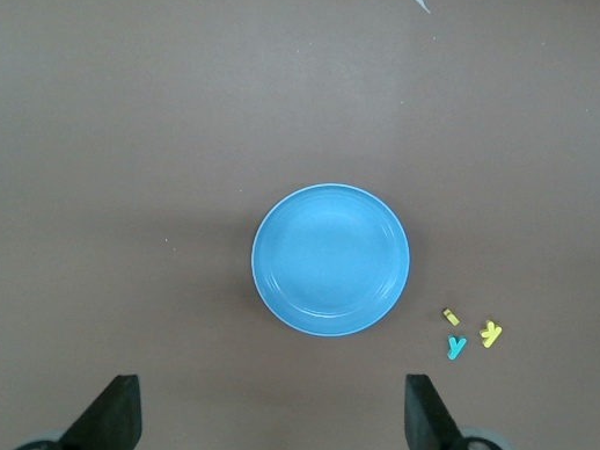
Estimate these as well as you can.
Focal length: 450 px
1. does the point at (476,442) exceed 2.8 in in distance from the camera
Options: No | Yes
Yes
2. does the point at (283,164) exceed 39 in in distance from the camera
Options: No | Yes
No
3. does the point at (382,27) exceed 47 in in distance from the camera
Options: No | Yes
No
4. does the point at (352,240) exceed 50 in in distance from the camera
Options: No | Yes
No
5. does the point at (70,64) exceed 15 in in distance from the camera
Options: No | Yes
Yes
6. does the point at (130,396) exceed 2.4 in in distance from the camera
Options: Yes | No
Yes
